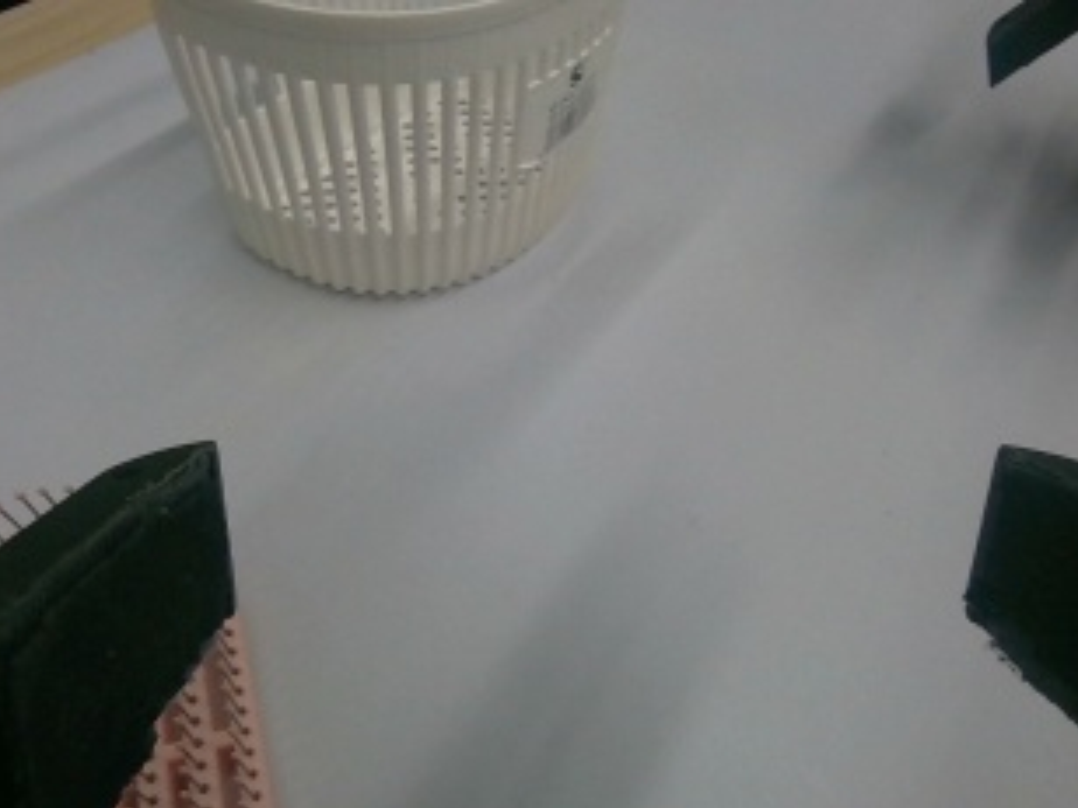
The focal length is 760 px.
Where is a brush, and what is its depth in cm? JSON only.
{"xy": [201, 767], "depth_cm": 16.3}
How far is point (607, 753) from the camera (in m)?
0.180
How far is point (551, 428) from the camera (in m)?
0.236
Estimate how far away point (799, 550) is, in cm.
21.8
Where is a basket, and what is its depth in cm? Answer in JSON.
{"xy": [386, 159], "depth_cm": 21.4}
